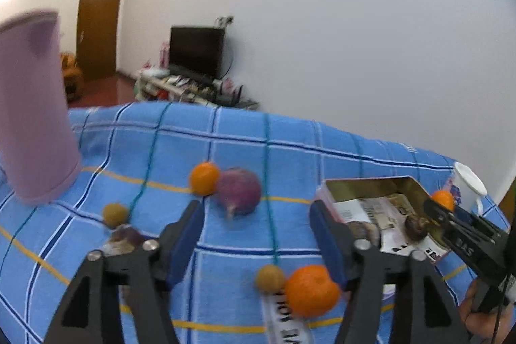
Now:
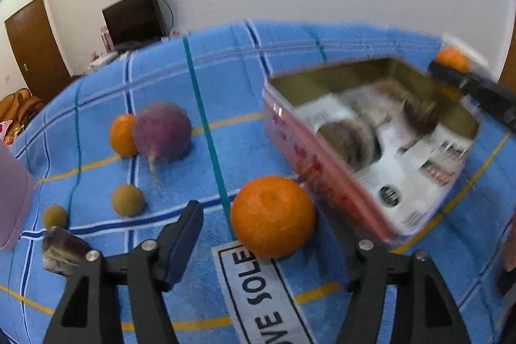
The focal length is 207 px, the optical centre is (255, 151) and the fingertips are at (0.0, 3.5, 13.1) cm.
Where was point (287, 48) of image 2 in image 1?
[338, 154]
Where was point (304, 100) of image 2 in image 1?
[341, 200]
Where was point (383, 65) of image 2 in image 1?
[401, 183]
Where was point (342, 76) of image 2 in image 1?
[369, 187]
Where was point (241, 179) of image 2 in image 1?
[286, 243]
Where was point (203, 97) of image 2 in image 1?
[269, 172]
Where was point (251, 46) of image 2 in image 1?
[313, 146]
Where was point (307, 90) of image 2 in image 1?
[344, 192]
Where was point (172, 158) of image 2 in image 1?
[243, 213]
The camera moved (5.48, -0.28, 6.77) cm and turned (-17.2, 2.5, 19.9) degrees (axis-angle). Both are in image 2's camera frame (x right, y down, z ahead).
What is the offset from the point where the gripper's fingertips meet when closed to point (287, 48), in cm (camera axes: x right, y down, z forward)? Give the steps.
In image 1: (338, 154)
Lens distortion: too large to triangulate
Estimated depth: about 22.0 cm
Right of the camera: about 3.8 cm
Down from the camera: about -12.3 cm
From the fingertips = (right, down, depth) - fingertips = (3.8, -12.3, 22.0) - (0.0, 3.5, 13.1) = (3.8, -15.8, 8.9) cm
If I closed now, would that point be between the fingertips? no
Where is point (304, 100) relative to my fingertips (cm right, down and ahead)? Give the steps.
In image 1: (341, 200)
Lens distortion: too large to triangulate
Estimated depth: about 19.8 cm
Right of the camera: about 4.9 cm
Down from the camera: about -5.1 cm
From the fingertips = (right, down, depth) - fingertips = (4.9, -5.1, 19.8) - (0.0, 3.5, 13.1) = (4.9, -8.6, 6.7) cm
If I closed now, would that point be between the fingertips? no
